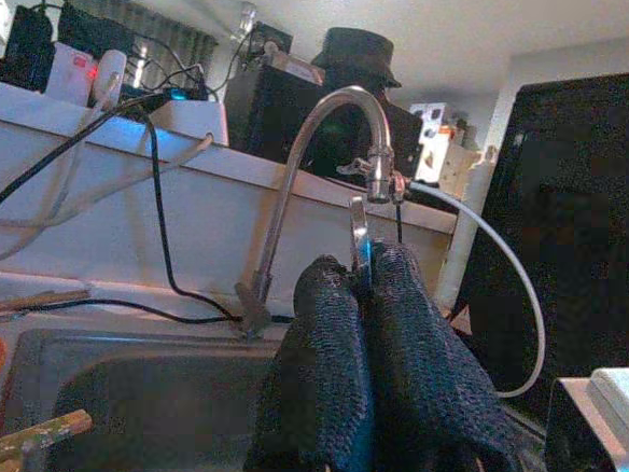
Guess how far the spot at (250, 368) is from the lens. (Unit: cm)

roughly 54.1 centimeters

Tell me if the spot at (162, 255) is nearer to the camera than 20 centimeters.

no

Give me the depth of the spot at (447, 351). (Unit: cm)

roughly 6.3 centimeters

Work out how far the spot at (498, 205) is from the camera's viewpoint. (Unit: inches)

roughly 24.3 inches

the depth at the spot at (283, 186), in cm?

roughly 55.3 centimeters

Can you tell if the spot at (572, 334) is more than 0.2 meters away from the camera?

yes

